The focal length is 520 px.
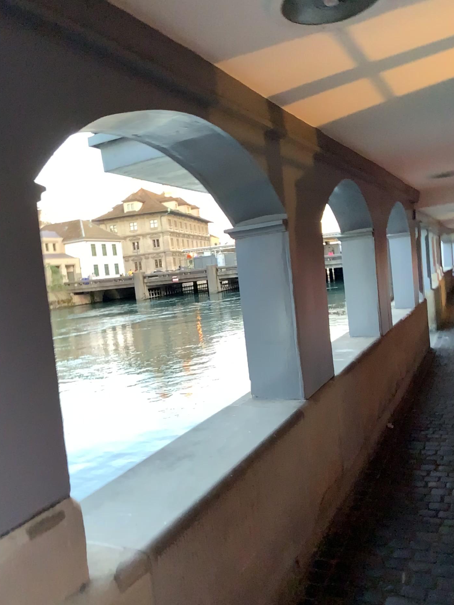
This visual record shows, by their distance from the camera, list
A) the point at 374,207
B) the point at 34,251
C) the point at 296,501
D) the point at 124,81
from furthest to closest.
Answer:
1. the point at 374,207
2. the point at 296,501
3. the point at 124,81
4. the point at 34,251

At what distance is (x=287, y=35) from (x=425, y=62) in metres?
0.75

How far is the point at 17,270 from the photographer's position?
1.15m

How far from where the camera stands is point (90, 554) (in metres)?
1.33

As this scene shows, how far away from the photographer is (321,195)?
3.10 m

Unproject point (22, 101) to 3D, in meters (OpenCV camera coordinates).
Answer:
(-0.47, -0.47, 1.19)

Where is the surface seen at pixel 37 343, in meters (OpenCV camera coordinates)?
(-0.43, 0.09, 1.18)

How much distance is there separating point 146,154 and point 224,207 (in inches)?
35.1

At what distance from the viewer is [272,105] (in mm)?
2401

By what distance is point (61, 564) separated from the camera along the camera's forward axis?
1.19m

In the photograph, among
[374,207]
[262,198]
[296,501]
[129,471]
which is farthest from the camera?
[374,207]

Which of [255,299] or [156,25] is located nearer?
[156,25]

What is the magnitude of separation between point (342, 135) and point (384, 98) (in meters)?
0.64

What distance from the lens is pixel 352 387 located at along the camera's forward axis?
3.45m

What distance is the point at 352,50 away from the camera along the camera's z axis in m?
1.96

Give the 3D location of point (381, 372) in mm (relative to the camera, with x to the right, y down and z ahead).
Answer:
(1287, 583, 4306)

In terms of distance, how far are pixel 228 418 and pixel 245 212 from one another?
104 centimetres

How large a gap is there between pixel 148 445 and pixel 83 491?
0.48 metres

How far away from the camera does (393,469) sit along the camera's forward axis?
3384mm

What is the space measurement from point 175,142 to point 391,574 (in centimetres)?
211

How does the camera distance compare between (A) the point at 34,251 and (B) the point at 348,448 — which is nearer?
(A) the point at 34,251

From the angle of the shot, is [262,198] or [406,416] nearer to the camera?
[262,198]

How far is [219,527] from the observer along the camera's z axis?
173cm
